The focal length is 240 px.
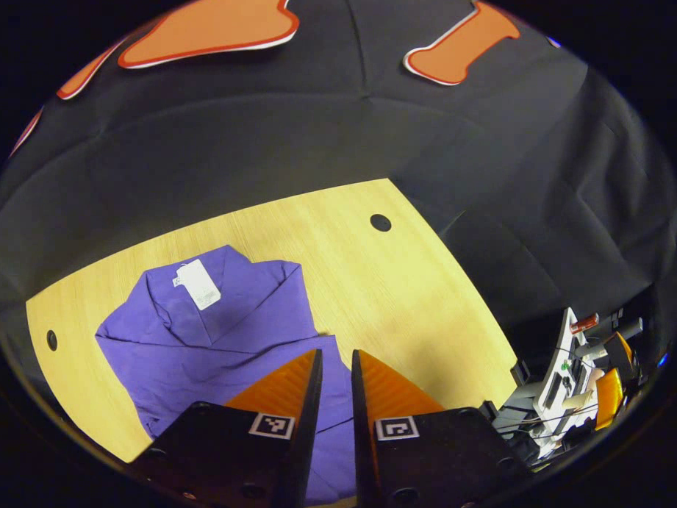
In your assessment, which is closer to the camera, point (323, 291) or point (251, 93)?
point (251, 93)

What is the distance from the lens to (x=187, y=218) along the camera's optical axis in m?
0.389

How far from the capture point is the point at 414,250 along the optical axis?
1.790 ft

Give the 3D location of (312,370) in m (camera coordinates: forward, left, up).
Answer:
(0.113, 0.014, -0.071)

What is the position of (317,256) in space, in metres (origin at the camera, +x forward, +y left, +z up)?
(0.469, 0.041, -0.007)

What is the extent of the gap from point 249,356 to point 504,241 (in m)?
0.946

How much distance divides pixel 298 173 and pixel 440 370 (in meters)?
0.542

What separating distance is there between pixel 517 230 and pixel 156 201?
3.422ft

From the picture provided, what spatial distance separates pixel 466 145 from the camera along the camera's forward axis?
18.24 inches

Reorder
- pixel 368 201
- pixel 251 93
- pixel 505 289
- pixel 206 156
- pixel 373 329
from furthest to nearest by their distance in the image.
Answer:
pixel 505 289 → pixel 368 201 → pixel 373 329 → pixel 206 156 → pixel 251 93

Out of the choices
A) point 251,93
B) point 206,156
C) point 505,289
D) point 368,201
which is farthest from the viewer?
point 505,289

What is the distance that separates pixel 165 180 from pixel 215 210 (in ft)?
0.547

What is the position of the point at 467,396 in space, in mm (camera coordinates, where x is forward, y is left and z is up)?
(380, -298, -364)

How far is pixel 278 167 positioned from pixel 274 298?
0.263 m

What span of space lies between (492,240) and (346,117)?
2.572ft

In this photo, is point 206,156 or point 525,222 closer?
point 206,156

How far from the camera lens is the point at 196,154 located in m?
0.247

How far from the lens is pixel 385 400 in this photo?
84 mm

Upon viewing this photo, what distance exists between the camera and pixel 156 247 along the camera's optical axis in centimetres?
37.5

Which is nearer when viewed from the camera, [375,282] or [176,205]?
[176,205]

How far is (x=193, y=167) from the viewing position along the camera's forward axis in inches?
10.58

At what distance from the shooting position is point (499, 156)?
1.450 ft

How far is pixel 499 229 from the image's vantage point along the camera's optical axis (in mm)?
725
